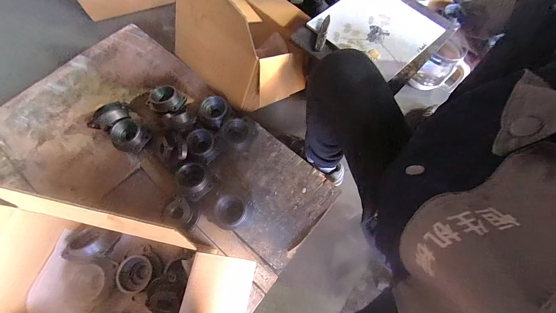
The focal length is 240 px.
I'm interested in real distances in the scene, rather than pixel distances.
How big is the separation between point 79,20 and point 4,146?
0.944 m

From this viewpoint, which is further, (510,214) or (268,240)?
(268,240)

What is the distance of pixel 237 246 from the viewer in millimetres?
671

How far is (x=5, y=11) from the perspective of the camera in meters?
1.338

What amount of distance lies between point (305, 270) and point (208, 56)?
2.522 feet

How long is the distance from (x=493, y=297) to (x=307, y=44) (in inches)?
31.65

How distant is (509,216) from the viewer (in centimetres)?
15.5

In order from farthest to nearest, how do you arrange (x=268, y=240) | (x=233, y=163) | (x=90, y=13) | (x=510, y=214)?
(x=90, y=13), (x=233, y=163), (x=268, y=240), (x=510, y=214)

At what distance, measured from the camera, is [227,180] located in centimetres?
73.0

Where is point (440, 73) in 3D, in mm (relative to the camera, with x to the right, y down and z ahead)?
(632, -324, 935)

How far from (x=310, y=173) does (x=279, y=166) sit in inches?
3.94

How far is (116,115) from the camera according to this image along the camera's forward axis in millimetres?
744

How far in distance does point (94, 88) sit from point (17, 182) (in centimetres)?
37.7

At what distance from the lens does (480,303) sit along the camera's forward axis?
0.116 metres

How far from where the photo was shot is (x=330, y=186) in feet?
2.426

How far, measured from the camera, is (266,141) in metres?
0.790

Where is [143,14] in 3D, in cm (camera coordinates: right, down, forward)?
(-69.5, -73.7, 124.1)

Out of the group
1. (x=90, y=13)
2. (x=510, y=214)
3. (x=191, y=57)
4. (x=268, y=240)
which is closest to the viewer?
(x=510, y=214)

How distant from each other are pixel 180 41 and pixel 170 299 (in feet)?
2.637

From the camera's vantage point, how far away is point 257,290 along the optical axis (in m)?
0.640

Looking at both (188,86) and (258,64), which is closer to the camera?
(258,64)

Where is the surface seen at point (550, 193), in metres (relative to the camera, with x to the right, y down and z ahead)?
(0.170, 0.023, 0.150)

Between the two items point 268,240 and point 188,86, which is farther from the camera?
point 188,86
